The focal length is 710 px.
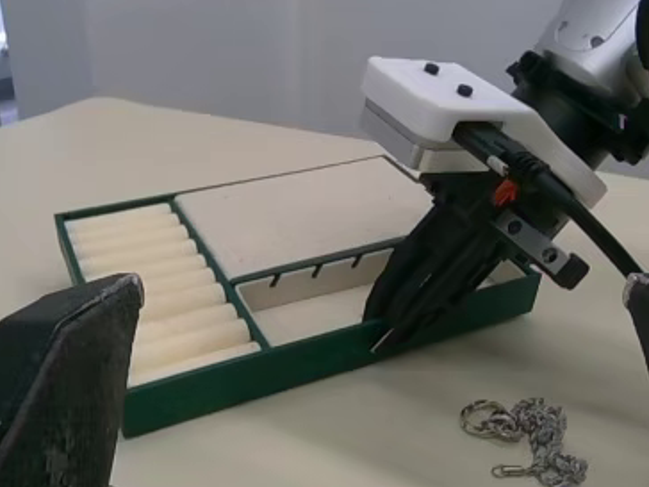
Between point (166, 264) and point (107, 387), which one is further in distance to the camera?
point (166, 264)

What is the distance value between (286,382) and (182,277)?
0.291 feet

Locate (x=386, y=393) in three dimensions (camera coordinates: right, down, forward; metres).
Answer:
(0.027, 0.066, 0.313)

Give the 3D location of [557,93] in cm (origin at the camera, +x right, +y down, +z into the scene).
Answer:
(9.2, -6.0, 28.0)

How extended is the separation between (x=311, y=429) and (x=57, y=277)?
7.99 inches

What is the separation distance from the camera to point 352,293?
0.383 m

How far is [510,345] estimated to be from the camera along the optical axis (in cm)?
34.3

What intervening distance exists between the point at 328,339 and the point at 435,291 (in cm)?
5.2

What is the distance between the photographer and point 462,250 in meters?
0.295

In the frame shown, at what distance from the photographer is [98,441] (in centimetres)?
8.3

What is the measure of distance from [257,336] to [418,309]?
0.073 meters

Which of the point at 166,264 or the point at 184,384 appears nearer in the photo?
the point at 184,384

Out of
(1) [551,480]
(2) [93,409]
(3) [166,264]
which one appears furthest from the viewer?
(3) [166,264]

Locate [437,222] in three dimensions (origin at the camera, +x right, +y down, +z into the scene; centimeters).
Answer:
(4.8, -0.9, 30.1)

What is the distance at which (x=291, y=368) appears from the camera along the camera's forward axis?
0.311 metres

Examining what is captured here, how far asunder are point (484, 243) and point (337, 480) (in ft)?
0.359

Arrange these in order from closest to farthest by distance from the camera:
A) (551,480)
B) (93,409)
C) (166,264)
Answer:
(93,409) → (551,480) → (166,264)

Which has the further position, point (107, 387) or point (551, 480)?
point (551, 480)

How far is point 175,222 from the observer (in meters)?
0.419

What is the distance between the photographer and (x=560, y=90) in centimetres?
27.9

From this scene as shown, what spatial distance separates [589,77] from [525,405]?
5.36 inches

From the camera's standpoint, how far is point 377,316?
0.329 metres

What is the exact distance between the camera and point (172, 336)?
12.90 inches
